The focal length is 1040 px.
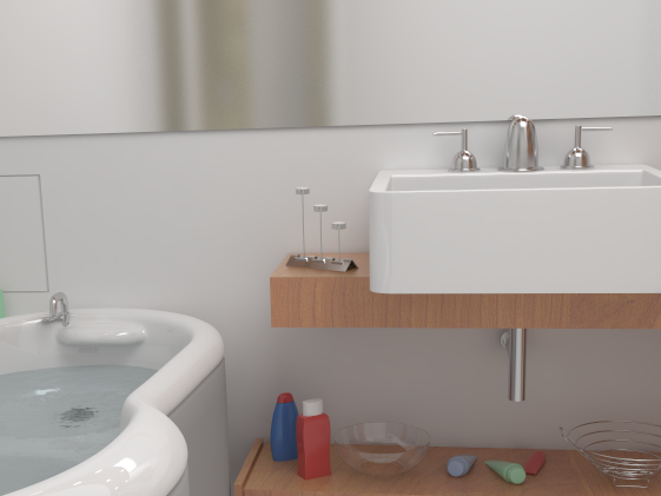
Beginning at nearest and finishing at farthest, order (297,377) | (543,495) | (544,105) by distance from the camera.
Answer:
(543,495) < (544,105) < (297,377)

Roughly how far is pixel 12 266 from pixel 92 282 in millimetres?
240

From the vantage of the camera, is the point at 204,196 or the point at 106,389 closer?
the point at 106,389

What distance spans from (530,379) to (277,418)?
0.68 meters

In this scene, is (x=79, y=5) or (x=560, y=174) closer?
(x=560, y=174)

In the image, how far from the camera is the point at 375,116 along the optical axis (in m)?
2.75

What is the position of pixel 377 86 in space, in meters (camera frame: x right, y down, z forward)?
(0.12, -0.41, 2.74)

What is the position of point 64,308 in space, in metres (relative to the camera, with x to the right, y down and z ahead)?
(-0.72, 0.16, 2.77)

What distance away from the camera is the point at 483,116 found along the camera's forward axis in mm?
2725

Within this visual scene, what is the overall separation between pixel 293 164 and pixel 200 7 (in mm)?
470

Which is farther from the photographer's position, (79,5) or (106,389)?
(79,5)

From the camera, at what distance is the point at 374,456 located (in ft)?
8.44

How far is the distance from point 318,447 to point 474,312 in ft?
1.77

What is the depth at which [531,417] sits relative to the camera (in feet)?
9.33

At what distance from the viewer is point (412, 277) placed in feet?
7.41

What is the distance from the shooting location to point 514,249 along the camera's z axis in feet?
7.32

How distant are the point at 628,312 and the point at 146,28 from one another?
1.40 metres

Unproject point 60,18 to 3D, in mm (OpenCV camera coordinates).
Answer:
(-719, -612, 2782)

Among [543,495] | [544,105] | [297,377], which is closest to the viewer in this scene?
[543,495]

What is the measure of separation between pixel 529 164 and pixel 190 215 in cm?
90

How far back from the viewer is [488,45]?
106 inches

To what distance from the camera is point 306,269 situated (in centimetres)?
258

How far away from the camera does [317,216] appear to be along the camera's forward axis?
2811 mm
